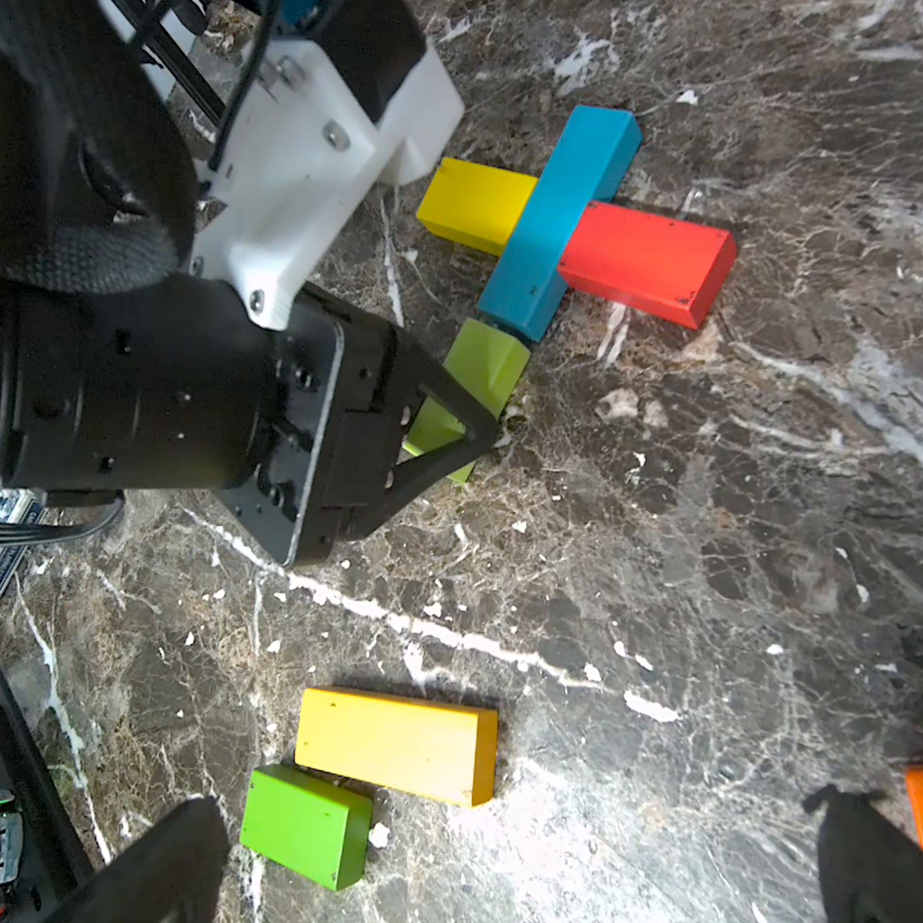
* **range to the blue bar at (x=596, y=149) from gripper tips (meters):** 0.232
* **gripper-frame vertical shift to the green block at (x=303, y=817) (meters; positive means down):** 0.132
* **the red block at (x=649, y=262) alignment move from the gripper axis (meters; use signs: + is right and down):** [0.049, -0.061]
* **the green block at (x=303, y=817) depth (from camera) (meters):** 0.242
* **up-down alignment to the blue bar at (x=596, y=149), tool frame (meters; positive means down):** -0.097
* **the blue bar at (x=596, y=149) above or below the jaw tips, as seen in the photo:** above
